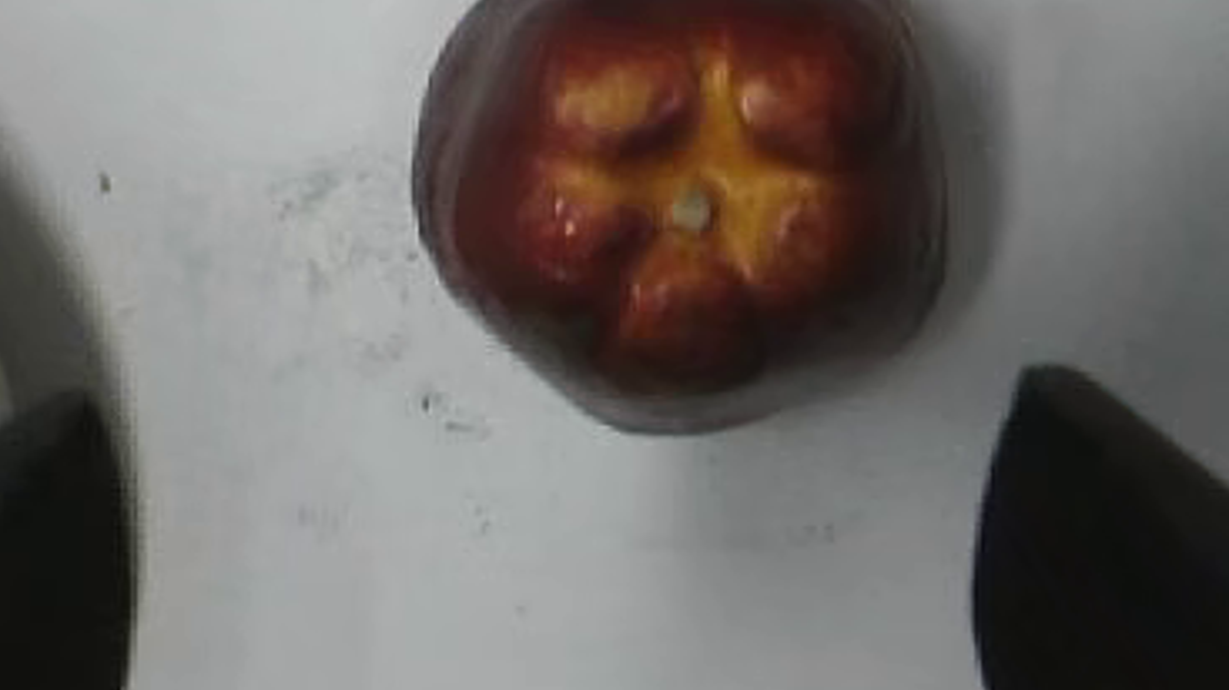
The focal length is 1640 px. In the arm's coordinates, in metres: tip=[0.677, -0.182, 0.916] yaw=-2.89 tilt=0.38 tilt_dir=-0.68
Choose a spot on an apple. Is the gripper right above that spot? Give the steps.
Apple: pixel (681, 165)
Spot straight below the gripper: (662, 355)
Offset right in the picture ≈ 0.002 m
Offset up in the picture ≈ 0.019 m
Picture right, in the arm's axes = (cos(yaw), sin(yaw)) = (cos(-2.89), sin(-2.89)) = (-0.969, -0.249)
Picture up, in the arm's axes = (-sin(yaw), cos(yaw)) = (0.249, -0.969)
Move = offset right × picture right + offset up × picture up = 0.002 × (-0.969, -0.249) + 0.019 × (0.249, -0.969) = (0.003, -0.019) m
Target = tip + move = (0.677, -0.182) + (0.003, -0.019) = (0.680, -0.201) m
Length of the move = √(0.003² + (-0.019)²) = 0.019 m
Lined up (within 0.02 m)? 0.019 < 0.02, so yes
